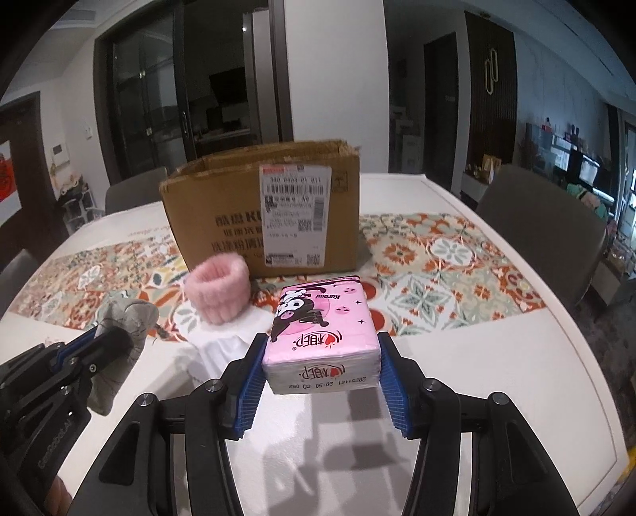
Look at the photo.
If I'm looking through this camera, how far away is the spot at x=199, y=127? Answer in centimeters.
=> 290.9 cm.
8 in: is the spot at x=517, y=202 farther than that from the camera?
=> Yes.
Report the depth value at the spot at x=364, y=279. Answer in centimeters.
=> 30.4 cm.
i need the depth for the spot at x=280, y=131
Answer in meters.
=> 1.304 m.
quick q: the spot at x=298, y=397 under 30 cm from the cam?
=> Yes.
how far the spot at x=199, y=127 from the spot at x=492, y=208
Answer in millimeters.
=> 3928 mm.
